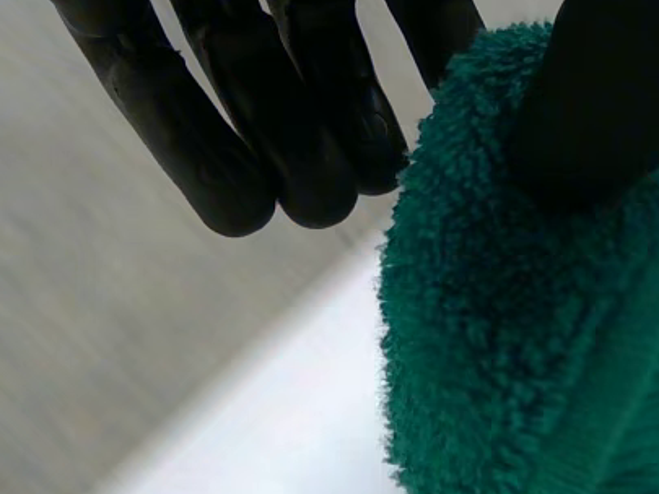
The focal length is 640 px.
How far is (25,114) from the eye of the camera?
50.9 cm

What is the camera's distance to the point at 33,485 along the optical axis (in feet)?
1.795

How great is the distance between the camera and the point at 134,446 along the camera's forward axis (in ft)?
1.880

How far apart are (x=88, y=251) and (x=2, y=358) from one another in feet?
0.343

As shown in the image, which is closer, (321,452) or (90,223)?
(321,452)

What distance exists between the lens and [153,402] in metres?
0.575

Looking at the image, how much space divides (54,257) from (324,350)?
0.228 m

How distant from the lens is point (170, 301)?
0.569 meters

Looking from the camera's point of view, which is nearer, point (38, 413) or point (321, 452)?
point (321, 452)

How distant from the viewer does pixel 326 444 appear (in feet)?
1.375

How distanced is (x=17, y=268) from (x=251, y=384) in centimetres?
20.8

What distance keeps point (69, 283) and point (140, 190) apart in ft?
0.307

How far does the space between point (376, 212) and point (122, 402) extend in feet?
0.943

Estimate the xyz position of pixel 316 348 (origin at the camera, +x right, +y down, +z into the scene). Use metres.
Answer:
(-0.010, 0.084, 0.536)

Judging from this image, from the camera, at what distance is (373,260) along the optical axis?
608mm

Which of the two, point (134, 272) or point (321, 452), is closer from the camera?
point (321, 452)

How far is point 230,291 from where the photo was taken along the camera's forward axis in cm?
58.7

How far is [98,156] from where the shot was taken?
1.743 ft

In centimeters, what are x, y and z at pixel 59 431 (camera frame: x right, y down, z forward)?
(-22.1, 15.2, 54.9)

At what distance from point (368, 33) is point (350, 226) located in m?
0.186

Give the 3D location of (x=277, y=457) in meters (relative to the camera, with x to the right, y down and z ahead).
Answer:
(-0.035, 0.144, 0.444)
